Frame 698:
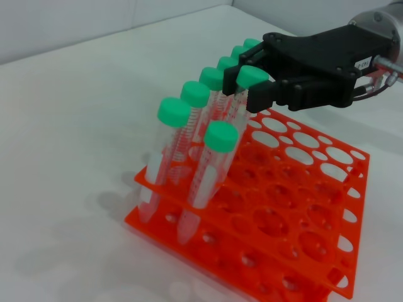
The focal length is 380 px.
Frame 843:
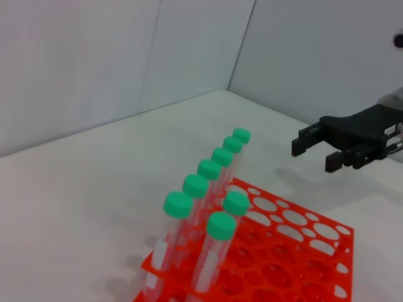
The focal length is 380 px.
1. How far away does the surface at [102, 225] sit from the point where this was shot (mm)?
416
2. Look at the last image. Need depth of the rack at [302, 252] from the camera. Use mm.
397
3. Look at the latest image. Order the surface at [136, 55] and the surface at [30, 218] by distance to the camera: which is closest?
surface at [30, 218]
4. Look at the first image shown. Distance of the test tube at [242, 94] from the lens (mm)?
300
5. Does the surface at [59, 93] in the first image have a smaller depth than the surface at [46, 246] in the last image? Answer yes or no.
No
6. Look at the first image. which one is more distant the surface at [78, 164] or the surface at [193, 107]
surface at [78, 164]
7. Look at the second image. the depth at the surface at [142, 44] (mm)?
620
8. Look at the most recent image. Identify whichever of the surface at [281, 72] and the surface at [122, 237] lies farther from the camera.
surface at [281, 72]
